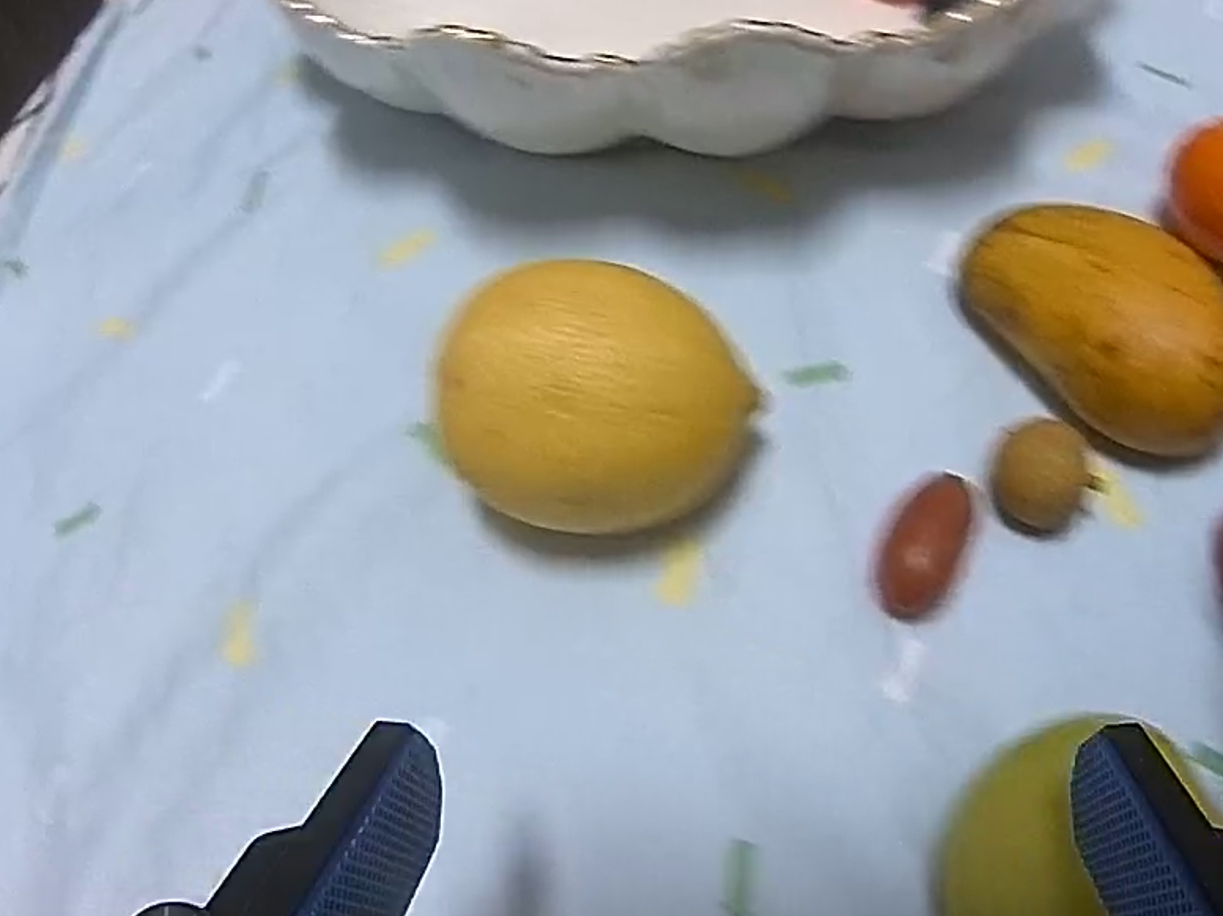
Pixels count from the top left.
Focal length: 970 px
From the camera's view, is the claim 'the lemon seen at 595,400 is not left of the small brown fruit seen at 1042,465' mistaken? yes
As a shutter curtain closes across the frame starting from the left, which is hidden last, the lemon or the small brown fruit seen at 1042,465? the small brown fruit
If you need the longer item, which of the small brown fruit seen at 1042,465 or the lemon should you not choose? the small brown fruit
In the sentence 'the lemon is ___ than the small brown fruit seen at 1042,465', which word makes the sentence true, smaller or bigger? bigger
